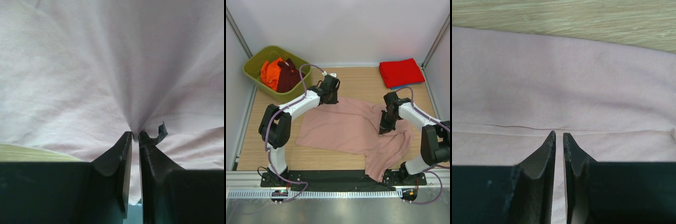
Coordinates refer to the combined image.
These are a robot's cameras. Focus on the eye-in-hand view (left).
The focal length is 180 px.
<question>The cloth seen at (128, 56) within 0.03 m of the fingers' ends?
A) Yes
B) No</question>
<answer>B)</answer>
